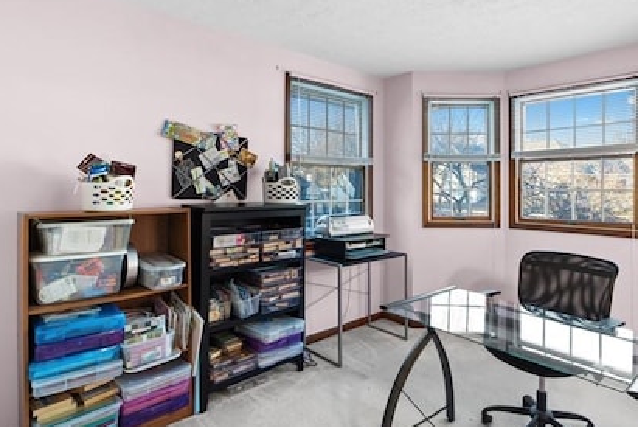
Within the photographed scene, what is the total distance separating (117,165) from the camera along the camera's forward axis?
2.11 meters

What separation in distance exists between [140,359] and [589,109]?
12.2 feet

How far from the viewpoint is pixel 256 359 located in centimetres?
279

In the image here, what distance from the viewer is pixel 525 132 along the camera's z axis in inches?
141

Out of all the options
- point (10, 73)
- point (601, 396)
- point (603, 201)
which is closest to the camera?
point (10, 73)

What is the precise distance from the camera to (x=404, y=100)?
12.4 feet

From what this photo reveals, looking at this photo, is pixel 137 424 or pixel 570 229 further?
pixel 570 229

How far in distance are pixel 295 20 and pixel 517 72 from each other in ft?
7.23

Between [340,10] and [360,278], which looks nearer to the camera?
[340,10]

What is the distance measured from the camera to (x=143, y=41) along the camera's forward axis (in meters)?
2.46

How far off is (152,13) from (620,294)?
3924mm

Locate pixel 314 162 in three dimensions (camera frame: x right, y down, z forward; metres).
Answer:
(-0.03, -0.44, 3.38)

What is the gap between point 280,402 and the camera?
2.59 metres

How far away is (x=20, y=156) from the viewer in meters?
2.12

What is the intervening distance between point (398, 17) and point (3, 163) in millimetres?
2329

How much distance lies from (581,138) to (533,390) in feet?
6.73

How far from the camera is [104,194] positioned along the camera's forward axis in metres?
2.06

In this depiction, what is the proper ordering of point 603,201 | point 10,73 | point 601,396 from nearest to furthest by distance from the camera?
point 10,73 → point 601,396 → point 603,201

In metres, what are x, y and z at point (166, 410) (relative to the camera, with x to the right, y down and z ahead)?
(-0.83, 1.08, 2.38)

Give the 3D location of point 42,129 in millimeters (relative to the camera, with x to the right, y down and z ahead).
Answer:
(-1433, -447, 2169)

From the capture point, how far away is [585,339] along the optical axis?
5.79 feet

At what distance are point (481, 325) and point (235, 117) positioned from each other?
2090 millimetres
